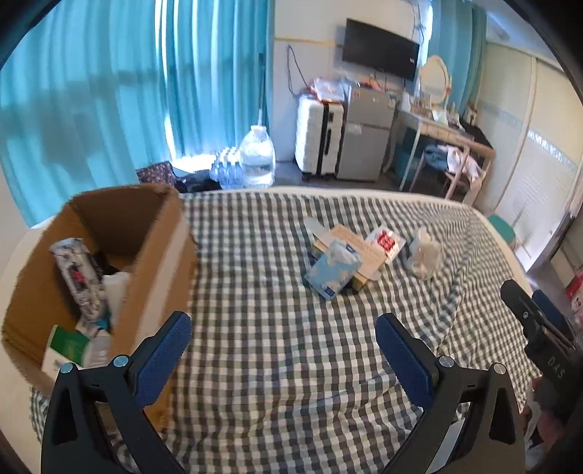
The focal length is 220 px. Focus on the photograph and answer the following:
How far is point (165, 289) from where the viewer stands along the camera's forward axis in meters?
0.21

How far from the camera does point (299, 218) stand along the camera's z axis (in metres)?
0.41

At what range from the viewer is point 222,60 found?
128.1cm

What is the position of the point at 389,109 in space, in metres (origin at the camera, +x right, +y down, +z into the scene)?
(0.798, -1.044, 1.301)

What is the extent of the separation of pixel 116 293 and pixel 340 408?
0.30 m

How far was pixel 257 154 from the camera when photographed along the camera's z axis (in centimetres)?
136.5

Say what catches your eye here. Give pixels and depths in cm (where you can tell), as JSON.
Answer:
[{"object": "crumpled clear bag", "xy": [424, 253]}, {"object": "chair", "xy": [465, 159], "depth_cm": 104.7}, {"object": "red-white sachet", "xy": [386, 240], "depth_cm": 36.8}, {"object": "small fridge", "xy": [364, 134], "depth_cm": 143.8}, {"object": "white suitcase", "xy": [319, 134], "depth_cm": 142.7}, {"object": "tan flat box", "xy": [360, 251]}]

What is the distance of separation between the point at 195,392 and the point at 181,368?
0.04 metres

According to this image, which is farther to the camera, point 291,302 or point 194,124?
point 194,124

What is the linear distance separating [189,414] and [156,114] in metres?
1.93

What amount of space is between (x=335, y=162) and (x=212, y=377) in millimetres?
1677

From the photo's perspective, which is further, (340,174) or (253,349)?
(340,174)

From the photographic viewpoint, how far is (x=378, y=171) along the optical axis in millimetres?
1695

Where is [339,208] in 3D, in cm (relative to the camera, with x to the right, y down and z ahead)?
(10.7, -7.8, 41.1)

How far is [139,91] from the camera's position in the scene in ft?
3.39

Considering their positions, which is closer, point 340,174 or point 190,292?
point 190,292

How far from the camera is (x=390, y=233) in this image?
374 mm

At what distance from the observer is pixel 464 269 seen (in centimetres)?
33.6
